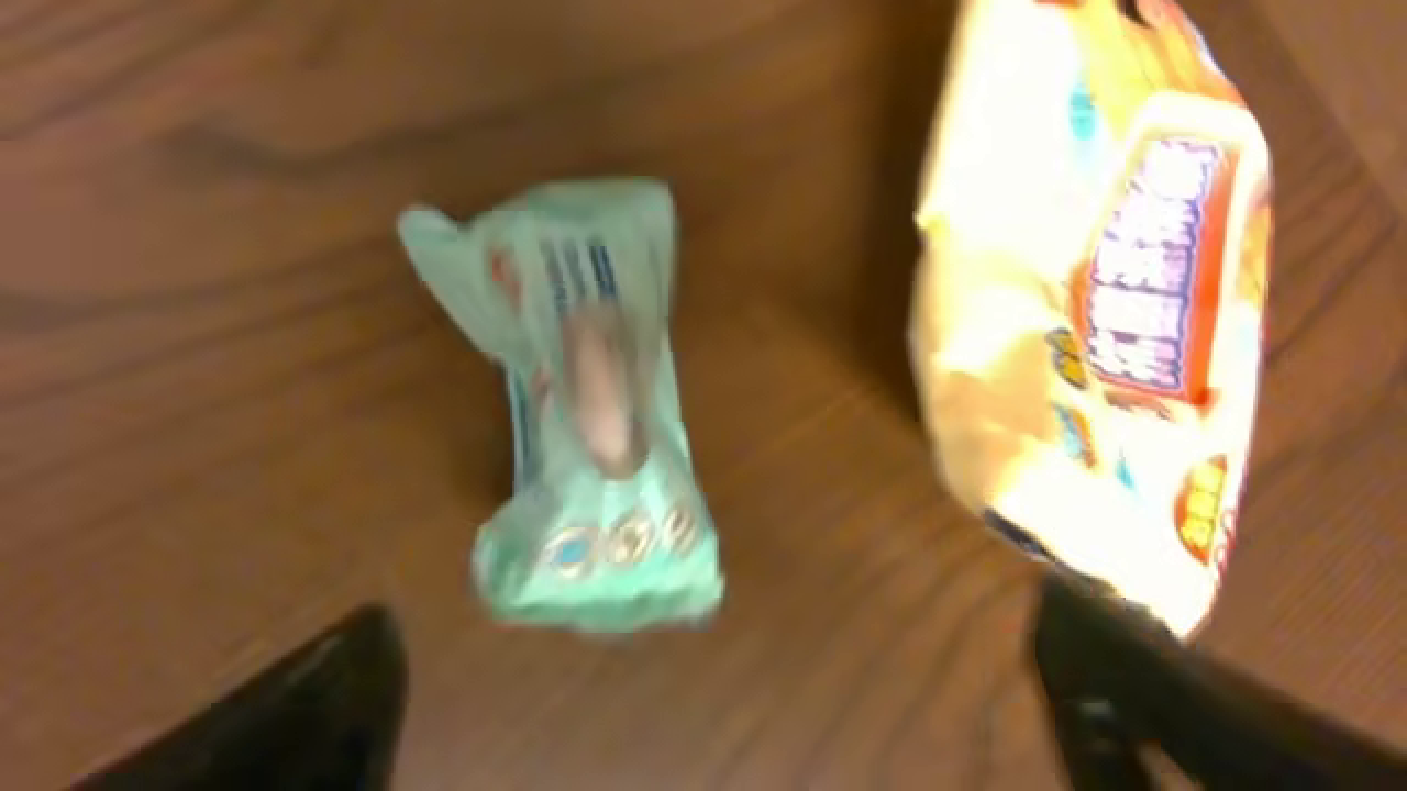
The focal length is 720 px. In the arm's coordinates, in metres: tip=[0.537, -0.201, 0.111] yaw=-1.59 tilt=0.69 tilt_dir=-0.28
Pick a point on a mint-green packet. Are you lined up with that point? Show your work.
Mint-green packet: at (590, 418)
Where the gripper would land if lowered vertically: (611, 601)
Error right in the image ≈ -0.012 m
Error up in the image ≈ 0.043 m
Image right, in the arm's axes = (cos(yaw), sin(yaw)) = (cos(-1.59), sin(-1.59)) = (-0.019, -1.000)
Image up, in the arm's axes = (-sin(yaw), cos(yaw)) = (1.000, -0.019)
Move = error right · image right + error up · image up = -0.012 · (-0.019, -1.000) + 0.043 · (1.000, -0.019) = (0.043, 0.011) m
Goal = tip + move = (0.537, -0.201) + (0.043, 0.011) = (0.580, -0.190) m
Length of the move = √(0.043² + 0.011²) = 0.044 m
Lined up (within 0.02 m)? 0.044 ≥ 0.02, so no
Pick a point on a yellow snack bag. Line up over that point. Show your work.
Yellow snack bag: at (1111, 330)
Where the gripper would land if lowered vertically: (611, 601)
Error right in the image ≈ 0.138 m
Error up in the image ≈ 0.078 m
Image right, in the arm's axes = (cos(yaw), sin(yaw)) = (cos(-1.59), sin(-1.59)) = (-0.019, -1.000)
Image up, in the arm's axes = (-sin(yaw), cos(yaw)) = (1.000, -0.019)
Move = error right · image right + error up · image up = 0.138 · (-0.019, -1.000) + 0.078 · (1.000, -0.019) = (0.075, -0.139) m
Goal = tip + move = (0.537, -0.201) + (0.075, -0.139) = (0.612, -0.340) m
Length of the move = √(0.075² + (-0.139)²) = 0.158 m
Lined up to begin with (within 0.02 m)? 0.158 ≥ 0.02, so no
